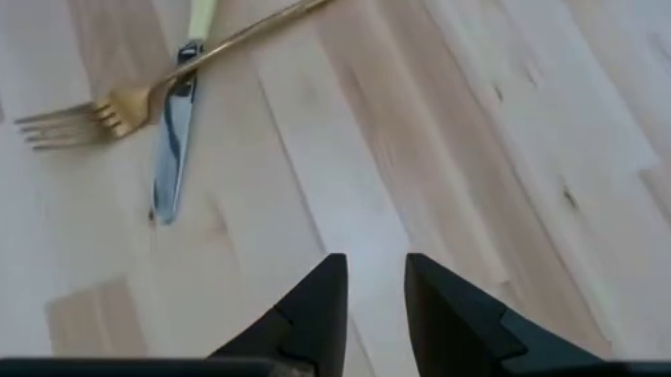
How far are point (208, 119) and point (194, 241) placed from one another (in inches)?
2.71

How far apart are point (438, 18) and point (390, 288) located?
0.585 ft

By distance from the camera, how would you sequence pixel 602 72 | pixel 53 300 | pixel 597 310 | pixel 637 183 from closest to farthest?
pixel 53 300
pixel 597 310
pixel 637 183
pixel 602 72

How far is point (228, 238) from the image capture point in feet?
0.73

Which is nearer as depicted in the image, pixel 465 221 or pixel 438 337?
pixel 438 337

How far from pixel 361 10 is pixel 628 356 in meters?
0.25

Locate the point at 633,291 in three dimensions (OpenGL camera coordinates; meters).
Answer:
(0.166, -0.057, -0.239)

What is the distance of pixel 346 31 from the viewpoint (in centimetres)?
27.3

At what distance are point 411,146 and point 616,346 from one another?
15.3cm

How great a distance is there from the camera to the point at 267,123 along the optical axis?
24.6 centimetres

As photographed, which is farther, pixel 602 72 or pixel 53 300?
pixel 602 72

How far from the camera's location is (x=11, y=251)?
20.8 centimetres

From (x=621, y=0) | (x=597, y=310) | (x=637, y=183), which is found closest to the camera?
(x=597, y=310)

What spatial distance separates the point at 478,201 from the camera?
0.25 m

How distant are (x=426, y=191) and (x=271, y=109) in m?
0.10

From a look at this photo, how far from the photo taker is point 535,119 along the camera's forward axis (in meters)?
0.27

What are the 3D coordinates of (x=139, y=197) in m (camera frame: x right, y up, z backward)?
(-0.100, -0.005, -0.224)

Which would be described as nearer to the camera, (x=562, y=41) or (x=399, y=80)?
(x=399, y=80)

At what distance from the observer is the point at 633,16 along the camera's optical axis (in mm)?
308

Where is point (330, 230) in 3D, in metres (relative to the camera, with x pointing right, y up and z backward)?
(-0.003, -0.022, -0.230)

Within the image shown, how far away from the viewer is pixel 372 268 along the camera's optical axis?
0.742 feet

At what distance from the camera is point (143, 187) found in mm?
226
